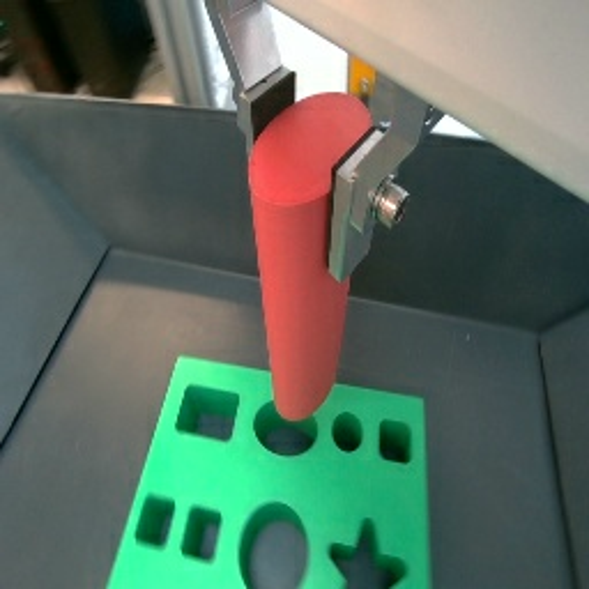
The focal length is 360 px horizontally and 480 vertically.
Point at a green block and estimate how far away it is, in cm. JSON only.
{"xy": [222, 461], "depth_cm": 30.0}
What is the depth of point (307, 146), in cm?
12.3
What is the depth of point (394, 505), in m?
0.276
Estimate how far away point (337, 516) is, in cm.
27.4
